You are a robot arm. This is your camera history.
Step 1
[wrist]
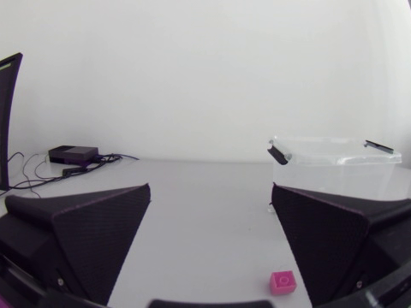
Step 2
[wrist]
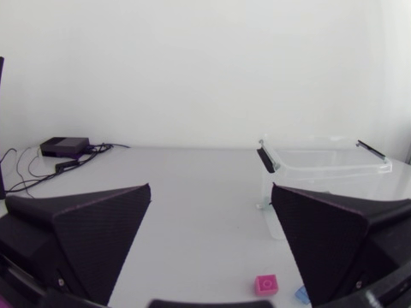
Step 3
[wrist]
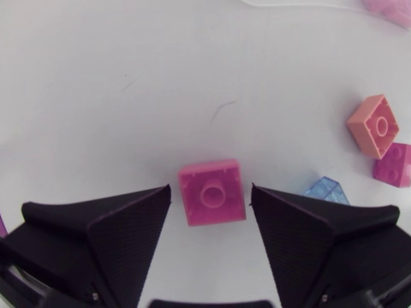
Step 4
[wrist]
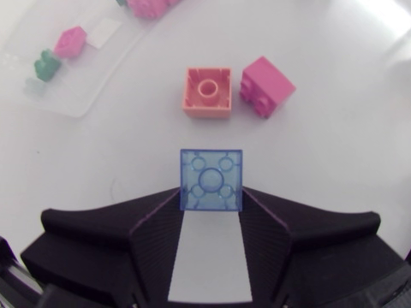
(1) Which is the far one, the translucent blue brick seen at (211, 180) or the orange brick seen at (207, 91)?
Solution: Farther: the orange brick
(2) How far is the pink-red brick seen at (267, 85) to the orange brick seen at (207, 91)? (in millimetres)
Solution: About 42mm, straight-line.
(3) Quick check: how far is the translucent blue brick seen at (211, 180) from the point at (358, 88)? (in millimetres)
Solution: Roughly 158mm.
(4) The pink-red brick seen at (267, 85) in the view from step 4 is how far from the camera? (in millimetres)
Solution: Roughly 109mm from the viewpoint.
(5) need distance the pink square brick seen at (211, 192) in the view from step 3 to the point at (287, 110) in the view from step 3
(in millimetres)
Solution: About 68mm apart.
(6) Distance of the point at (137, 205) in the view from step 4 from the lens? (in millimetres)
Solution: The camera is 70mm from the point at (137, 205) in the view from step 4.
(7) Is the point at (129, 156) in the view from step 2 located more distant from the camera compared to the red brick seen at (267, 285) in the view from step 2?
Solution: Yes
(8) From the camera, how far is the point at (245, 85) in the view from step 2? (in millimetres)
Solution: Approximately 707mm.
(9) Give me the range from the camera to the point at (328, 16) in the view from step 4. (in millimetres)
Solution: Maybe 142mm.
